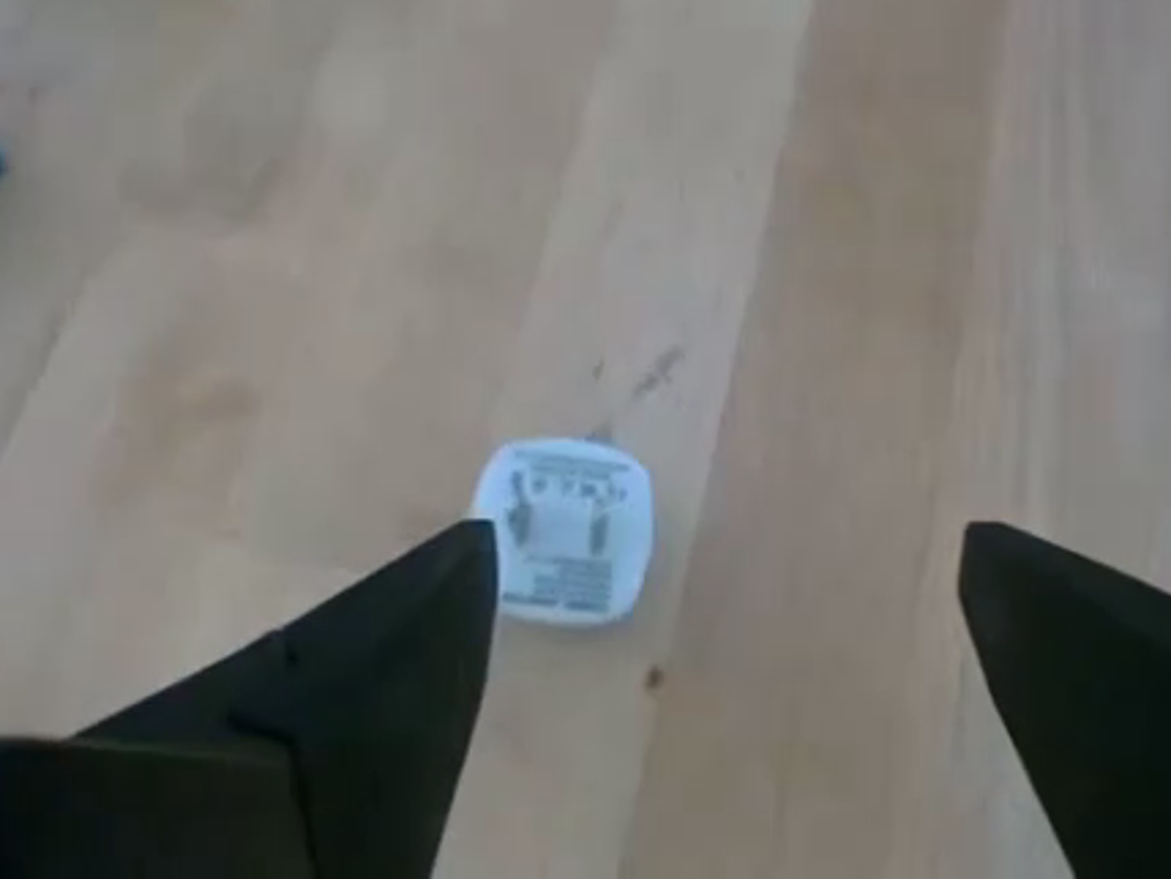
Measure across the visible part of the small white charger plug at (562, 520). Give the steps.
Real size ≈ 3.0 cm
Endpoints: (562, 438), (562, 623)
Size in pixels = 623 - 438 = 185 px
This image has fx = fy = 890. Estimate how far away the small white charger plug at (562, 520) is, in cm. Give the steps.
Depth = focal length · real size / size in pixels = 890 · 3.0 / 185 = 14.4 cm
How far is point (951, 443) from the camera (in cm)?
18.0
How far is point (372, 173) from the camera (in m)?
0.192
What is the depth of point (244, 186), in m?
0.189
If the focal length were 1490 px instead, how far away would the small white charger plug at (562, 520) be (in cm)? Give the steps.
Depth = focal length · real size / size in pixels = 1490 · 3.0 / 185 = 24.2 cm
